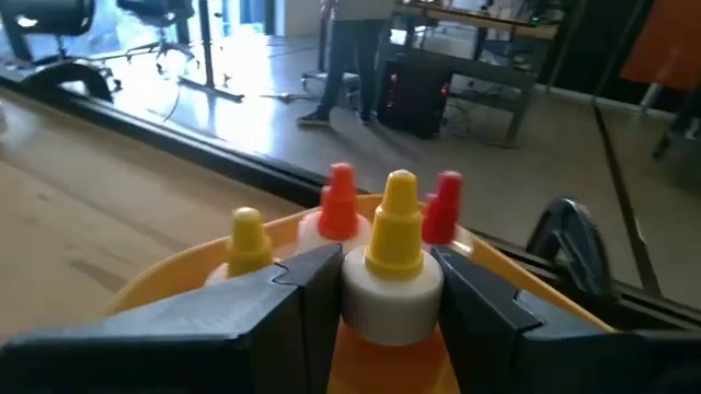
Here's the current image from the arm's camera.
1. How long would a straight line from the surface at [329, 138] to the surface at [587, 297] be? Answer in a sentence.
From the surface at [329, 138] to the surface at [587, 297] it is 2333 millimetres.
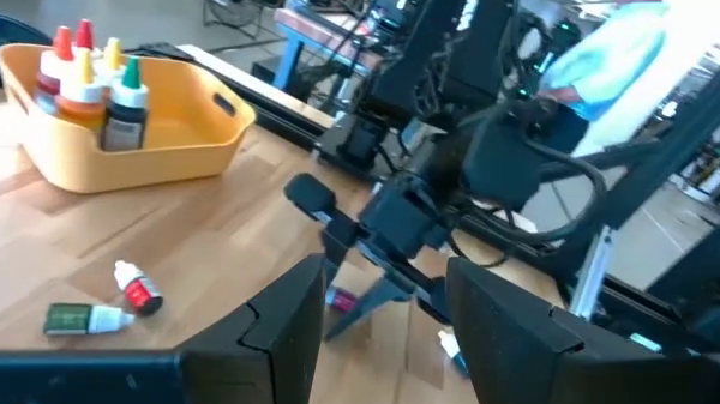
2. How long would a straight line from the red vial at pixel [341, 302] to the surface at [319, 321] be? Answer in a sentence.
From the red vial at pixel [341, 302] to the surface at [319, 321] it is 269 millimetres.
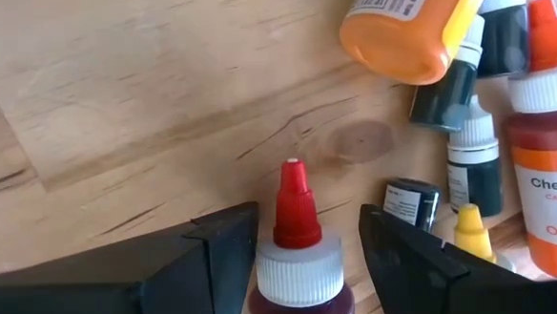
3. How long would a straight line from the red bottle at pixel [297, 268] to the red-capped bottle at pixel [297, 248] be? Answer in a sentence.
From the red bottle at pixel [297, 268] to the red-capped bottle at pixel [297, 248] it is 6 millimetres.
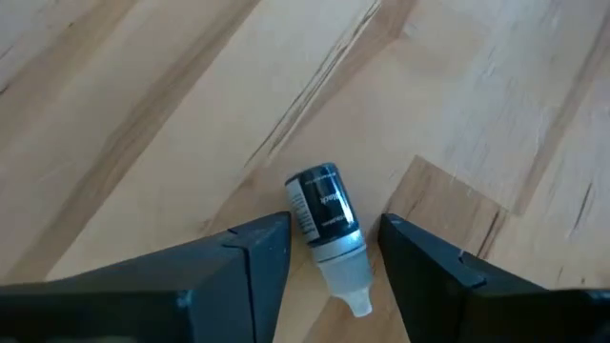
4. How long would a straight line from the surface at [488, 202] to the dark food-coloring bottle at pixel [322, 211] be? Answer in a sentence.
From the surface at [488, 202] to the dark food-coloring bottle at pixel [322, 211] it is 58 millimetres.
